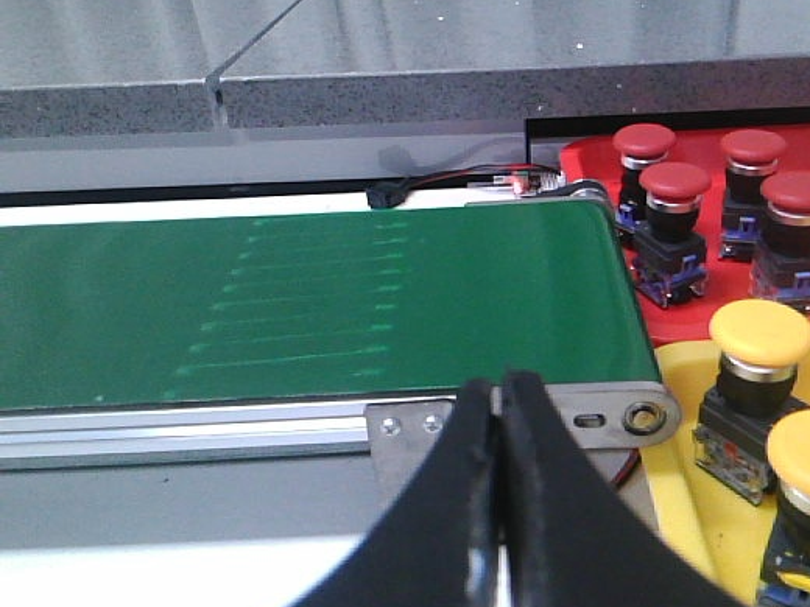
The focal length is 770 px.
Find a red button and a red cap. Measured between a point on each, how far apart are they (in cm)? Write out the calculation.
Red button: pixel (645, 139), depth ~ 46.3 cm
Red cap: pixel (670, 181), depth ~ 41.5 cm
Difference across the image ~ 2.9 cm
Depth difference = 46.3 - 41.5 = 4.8 cm
Straight-line distance = sqrt(difference across the image**2 + depth difference**2) = sqrt(2.9**2 + 4.8**2) = 5.6 cm
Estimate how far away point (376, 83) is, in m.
0.549
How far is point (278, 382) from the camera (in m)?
0.291
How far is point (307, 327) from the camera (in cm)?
32.3
